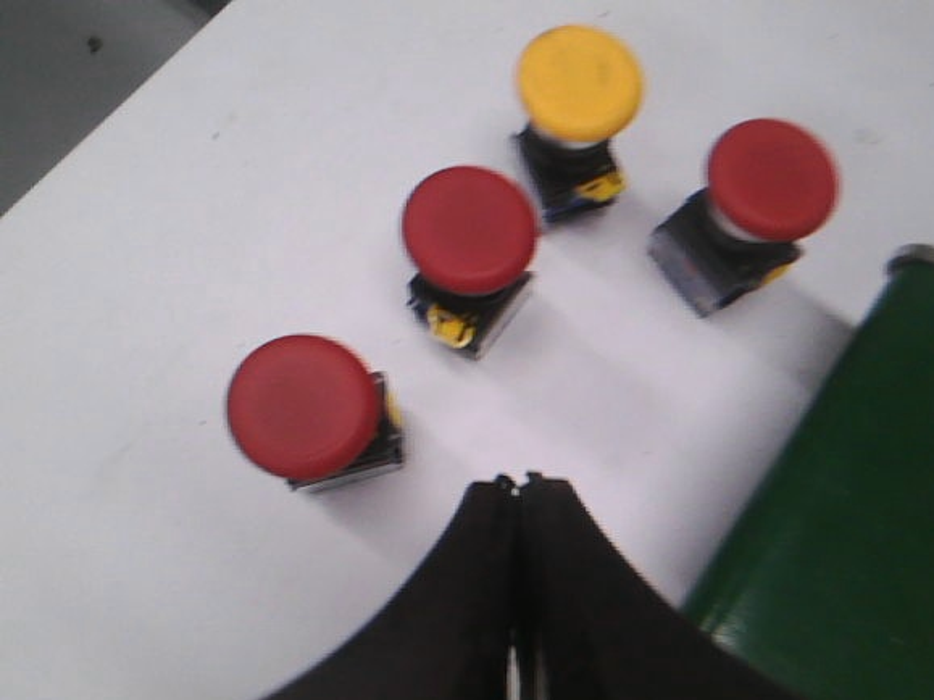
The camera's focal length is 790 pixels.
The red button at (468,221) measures 3.7 cm across.
